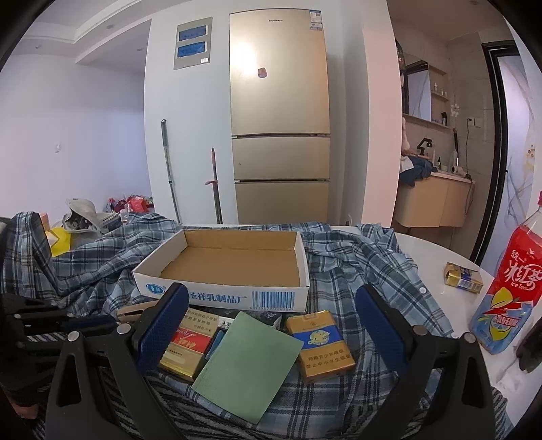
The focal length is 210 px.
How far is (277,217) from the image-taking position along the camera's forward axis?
46.87 inches

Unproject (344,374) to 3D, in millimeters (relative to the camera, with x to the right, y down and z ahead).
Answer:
(76, 153, 164)

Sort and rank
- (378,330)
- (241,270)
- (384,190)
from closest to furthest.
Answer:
1. (378,330)
2. (241,270)
3. (384,190)

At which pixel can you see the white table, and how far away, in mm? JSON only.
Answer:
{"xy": [426, 257], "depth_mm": 355}

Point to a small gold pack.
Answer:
[464,276]

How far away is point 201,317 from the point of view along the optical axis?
22.0cm

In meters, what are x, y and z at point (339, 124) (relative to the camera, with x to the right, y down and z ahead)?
(0.541, -0.793, 1.422)

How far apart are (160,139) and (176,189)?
483 millimetres

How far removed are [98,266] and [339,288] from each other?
45.2 centimetres

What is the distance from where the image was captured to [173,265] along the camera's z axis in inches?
13.54

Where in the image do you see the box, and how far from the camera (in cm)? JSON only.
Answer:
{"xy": [223, 294], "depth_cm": 23.6}

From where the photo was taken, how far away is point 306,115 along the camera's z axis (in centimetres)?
95.8

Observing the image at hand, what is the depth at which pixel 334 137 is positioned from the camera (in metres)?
1.468

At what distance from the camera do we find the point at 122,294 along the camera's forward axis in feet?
0.827

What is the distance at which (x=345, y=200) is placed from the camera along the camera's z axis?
1.572 m

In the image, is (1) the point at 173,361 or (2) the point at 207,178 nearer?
(1) the point at 173,361

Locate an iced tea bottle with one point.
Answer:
(508, 294)

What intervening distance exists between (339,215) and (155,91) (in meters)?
1.959

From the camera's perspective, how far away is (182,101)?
1371 millimetres

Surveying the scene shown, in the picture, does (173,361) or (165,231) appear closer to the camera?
(173,361)

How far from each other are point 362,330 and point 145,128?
200.2 centimetres
